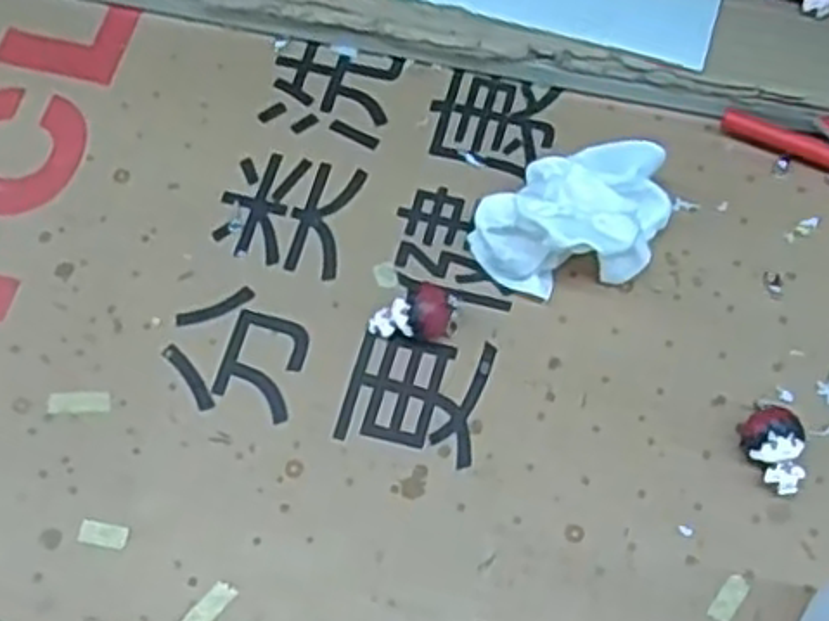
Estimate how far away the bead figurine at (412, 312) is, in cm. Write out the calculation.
Opposite edges: (369, 319), (456, 319)
Actual size ~ 3.1 cm
Size in the image = 456 - 369 = 87 px
Focal length ~ 1030 px
Depth = focal length * actual size / size in the image = 1030 * 3.1 / 87 = 36.7 cm
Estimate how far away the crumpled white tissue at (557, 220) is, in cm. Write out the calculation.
Opposite edges: (468, 246), (672, 202)
Actual size ~ 7.6 cm
Size in the image = sqrt((672 - 468)**2 + (246 - 202)**2) = 209 px
Depth = focal length * actual size / size in the image = 1030 * 7.6 / 209 = 37.5 cm
